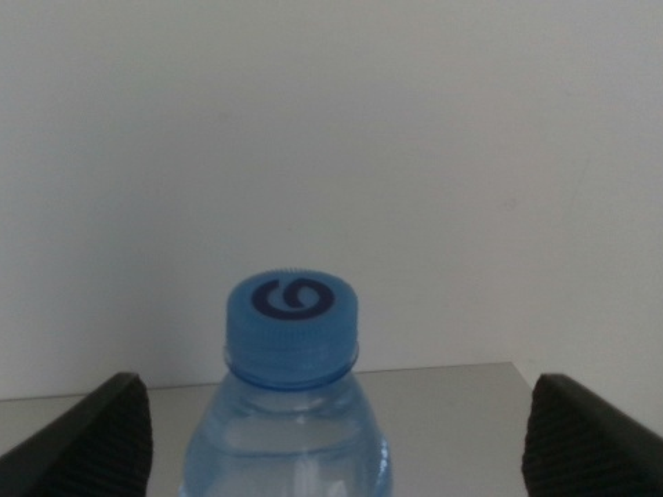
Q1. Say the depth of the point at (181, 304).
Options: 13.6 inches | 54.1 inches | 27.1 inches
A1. 13.6 inches

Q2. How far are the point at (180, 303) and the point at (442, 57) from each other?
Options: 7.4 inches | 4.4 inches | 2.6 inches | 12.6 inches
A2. 7.4 inches

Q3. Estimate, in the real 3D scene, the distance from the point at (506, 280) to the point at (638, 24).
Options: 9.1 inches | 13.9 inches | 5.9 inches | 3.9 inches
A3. 5.9 inches

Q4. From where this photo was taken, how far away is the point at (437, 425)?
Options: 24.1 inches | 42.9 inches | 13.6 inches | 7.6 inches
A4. 13.6 inches

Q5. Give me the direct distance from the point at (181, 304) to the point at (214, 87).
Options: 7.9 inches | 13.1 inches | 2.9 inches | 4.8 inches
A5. 4.8 inches

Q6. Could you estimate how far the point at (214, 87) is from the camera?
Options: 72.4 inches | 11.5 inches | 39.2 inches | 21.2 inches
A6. 11.5 inches

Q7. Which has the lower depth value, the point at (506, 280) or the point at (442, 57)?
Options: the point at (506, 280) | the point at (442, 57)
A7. the point at (442, 57)

